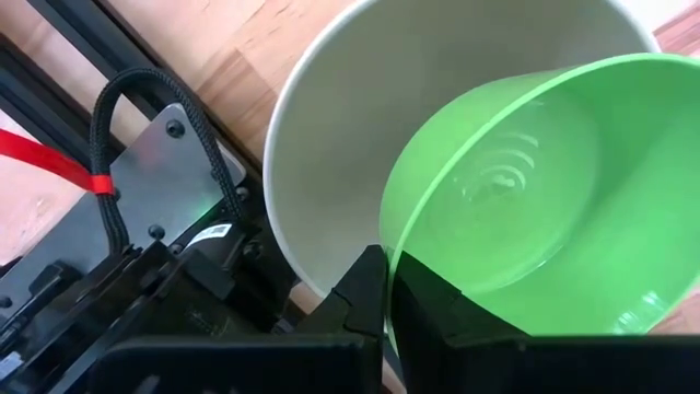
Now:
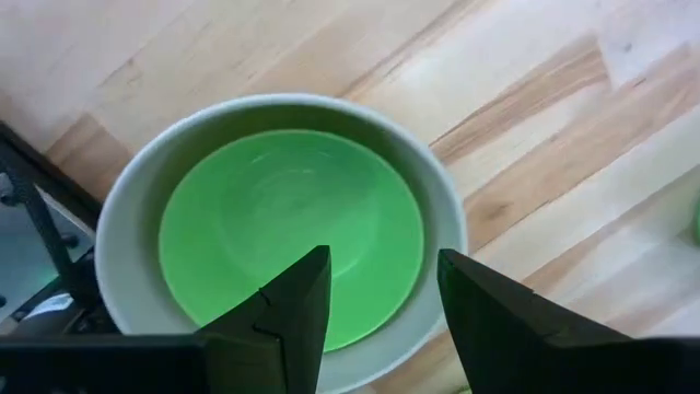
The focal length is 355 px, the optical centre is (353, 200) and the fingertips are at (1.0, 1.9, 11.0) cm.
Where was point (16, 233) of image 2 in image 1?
[178, 165]
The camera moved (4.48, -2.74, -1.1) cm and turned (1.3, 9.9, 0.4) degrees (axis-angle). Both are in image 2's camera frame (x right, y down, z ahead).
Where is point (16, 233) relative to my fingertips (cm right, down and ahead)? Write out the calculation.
Same point in image 1: (178, 165)
Lens distortion: small
Corrected for the turn = (178, 165) rotated by (-1.3, -9.9, -0.4) degrees = (94, 171)
Parallax in x = 94 − 16 = 78 px
Pixels from centre = 94 − 353 = -259 px
Depth = (focal length × move right − pixels from centre × move ahead) / parallax = (355 × 4.48 − (-259) × (-1.1)) / 78 = (1590.4 − 284.9) / 78 = 1305.5 / 78 = 16.7 cm
Right of the camera ≈ -16.0 cm
Down from the camera ≈ 1.6 cm
From the fingertips = (right, down, depth) − fingertips = (-16.0, 1.6, 16.7) − (1.0, 1.9, 11.0) = (-17.0, -0.3, 5.7) cm
If I closed now, would that point be between the fingertips? no
